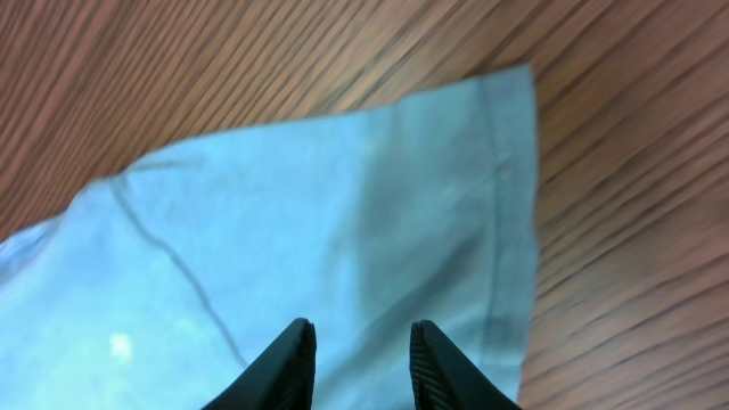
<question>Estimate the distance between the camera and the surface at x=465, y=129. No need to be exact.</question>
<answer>approx. 13 cm</answer>
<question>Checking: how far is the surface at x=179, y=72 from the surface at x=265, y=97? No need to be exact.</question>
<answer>approx. 4 cm</answer>
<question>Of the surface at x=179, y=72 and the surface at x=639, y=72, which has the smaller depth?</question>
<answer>the surface at x=639, y=72</answer>
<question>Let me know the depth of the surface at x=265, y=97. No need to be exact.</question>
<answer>approx. 14 cm</answer>
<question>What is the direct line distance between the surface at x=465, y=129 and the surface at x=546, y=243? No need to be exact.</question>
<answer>approx. 5 cm</answer>
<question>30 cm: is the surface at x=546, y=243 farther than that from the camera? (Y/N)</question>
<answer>N</answer>
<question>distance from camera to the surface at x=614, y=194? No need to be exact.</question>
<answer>approx. 13 cm</answer>
